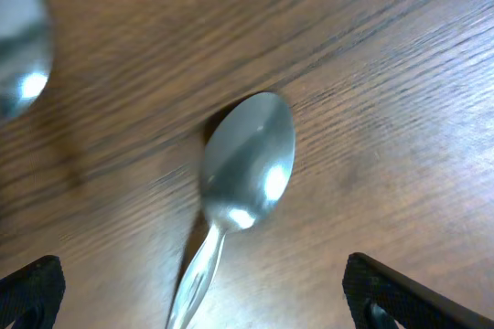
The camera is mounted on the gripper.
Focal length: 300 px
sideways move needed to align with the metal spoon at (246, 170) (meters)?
0.014 meters right

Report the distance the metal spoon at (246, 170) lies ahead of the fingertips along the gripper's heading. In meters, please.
0.014 meters

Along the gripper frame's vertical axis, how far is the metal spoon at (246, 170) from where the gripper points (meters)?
0.029 meters up

